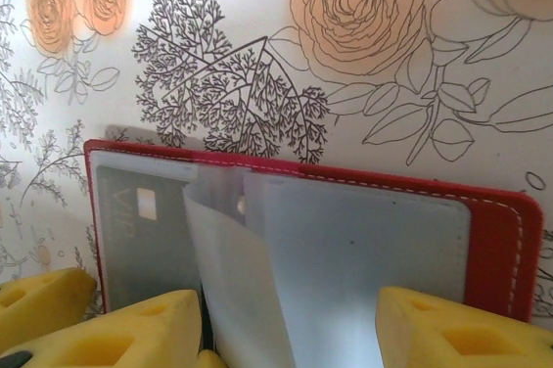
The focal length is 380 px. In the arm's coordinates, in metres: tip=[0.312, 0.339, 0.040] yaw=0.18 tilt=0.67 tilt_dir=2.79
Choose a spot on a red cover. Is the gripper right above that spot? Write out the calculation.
Red cover: pixel (506, 218)
Where the gripper would land: (320, 281)
Gap right in the picture ≈ 0.044 m
Gap up in the picture ≈ 0.024 m
Picture right, in the arm's axes = (cos(yaw), sin(yaw)) = (cos(0.18), sin(0.18)) = (0.984, 0.179)
Picture up, in the arm's axes = (-sin(yaw), cos(yaw)) = (-0.179, 0.984)
Move = gap right × picture right + gap up × picture up = 0.044 × (0.984, 0.179) + 0.024 × (-0.179, 0.984) = (0.039, 0.031) m
New position = tip + move = (0.312, 0.339) + (0.039, 0.031) = (0.351, 0.370) m
Length of the move = √(0.039² + 0.031²) = 0.050 m
Lined up (within 0.02 m)? 0.050 ≥ 0.02, so no
